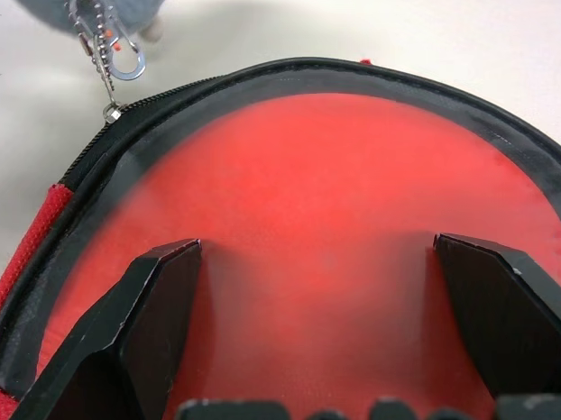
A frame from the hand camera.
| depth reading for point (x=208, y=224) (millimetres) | 107 |
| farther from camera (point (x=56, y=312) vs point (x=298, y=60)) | point (x=298, y=60) |
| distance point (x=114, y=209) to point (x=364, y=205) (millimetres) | 75 |
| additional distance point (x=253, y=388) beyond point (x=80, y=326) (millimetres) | 26 |
